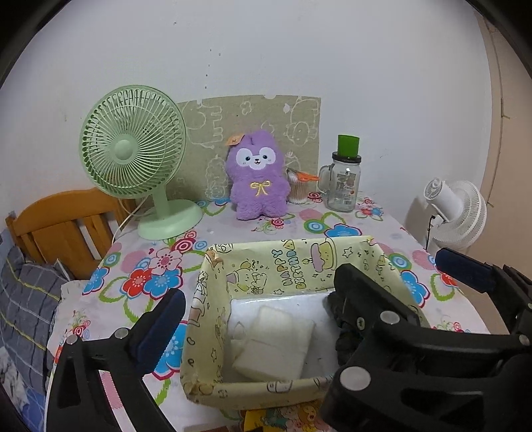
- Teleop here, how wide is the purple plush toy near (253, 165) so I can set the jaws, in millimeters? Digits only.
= 117
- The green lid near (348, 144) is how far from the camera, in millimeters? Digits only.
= 407
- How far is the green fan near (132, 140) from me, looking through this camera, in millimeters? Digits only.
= 252
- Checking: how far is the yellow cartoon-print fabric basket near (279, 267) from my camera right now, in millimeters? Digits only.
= 232
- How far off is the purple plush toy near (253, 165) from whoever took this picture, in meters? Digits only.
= 0.437
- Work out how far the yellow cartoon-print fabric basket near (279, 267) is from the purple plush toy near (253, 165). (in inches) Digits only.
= 11.1
